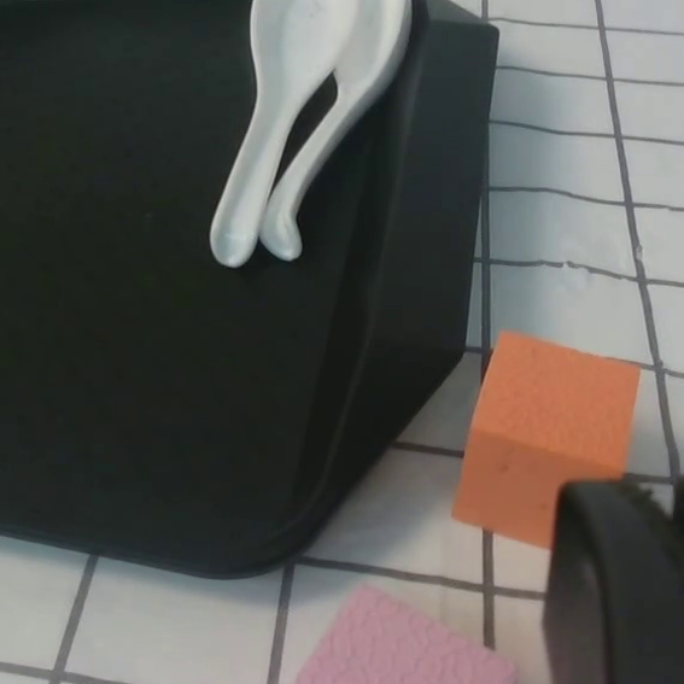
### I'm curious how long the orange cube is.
5.0 cm

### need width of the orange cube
3.6 cm

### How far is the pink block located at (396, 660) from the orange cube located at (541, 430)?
7.3 cm

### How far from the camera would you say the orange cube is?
26.2 cm

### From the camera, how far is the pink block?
21.8 cm

